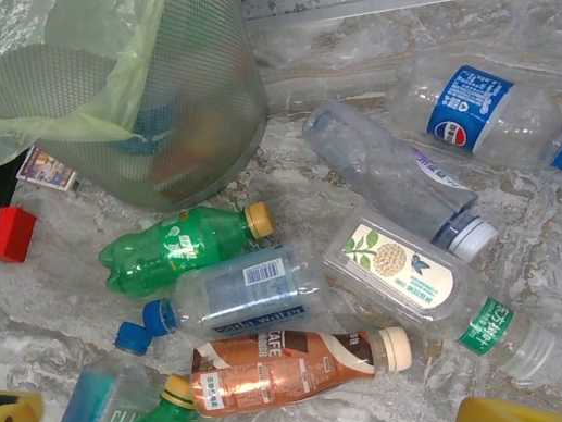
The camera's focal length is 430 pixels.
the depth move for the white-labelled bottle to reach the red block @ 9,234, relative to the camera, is farther
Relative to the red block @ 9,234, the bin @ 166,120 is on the right in the image.
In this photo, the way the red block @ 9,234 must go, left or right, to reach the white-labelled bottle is right.
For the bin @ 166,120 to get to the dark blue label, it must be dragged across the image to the right.
